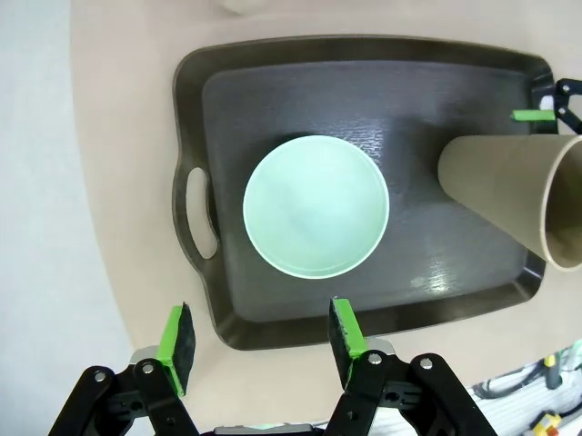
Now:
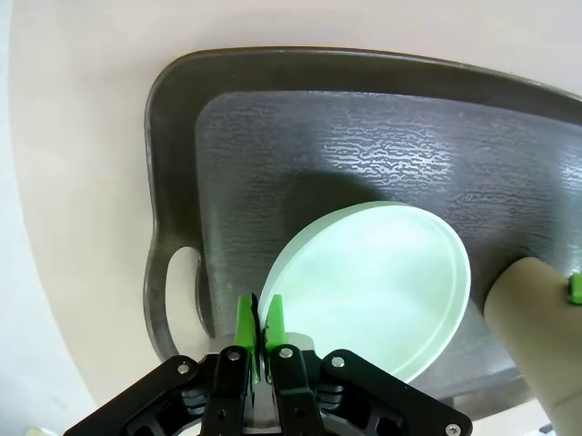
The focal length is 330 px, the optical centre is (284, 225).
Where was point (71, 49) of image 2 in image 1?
[118, 52]
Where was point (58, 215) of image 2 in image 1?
[109, 162]
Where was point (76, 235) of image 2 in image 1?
[122, 174]
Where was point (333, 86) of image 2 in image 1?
[282, 60]
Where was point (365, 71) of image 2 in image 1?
[298, 48]
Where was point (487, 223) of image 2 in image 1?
[407, 140]
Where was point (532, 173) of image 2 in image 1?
[438, 102]
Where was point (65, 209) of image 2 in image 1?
[115, 156]
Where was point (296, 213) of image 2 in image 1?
[268, 140]
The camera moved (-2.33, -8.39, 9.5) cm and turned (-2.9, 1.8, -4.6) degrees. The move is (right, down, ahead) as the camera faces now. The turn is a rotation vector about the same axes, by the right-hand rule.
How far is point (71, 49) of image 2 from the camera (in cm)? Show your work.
Match in image 1: (118, 52)
Lens distortion: too large to triangulate
Depth ≈ 15.2 cm
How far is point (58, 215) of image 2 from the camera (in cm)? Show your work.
Match in image 1: (109, 162)
Lens distortion: too large to triangulate
Depth ≈ 18.7 cm
